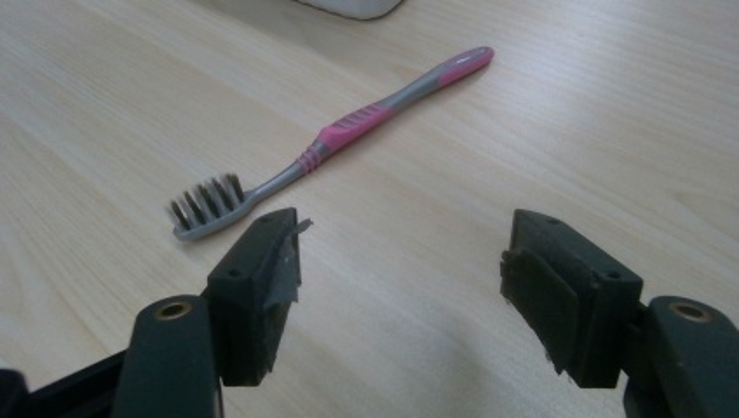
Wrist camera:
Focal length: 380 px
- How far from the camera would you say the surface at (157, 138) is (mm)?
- 185 mm
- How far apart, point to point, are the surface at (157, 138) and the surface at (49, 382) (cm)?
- 11.0 cm
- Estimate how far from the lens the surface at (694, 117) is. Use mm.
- 192 mm
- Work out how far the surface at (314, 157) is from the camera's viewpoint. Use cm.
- 17.1 cm
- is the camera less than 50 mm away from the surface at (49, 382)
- No
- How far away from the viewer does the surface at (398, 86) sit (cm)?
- 20.5 cm
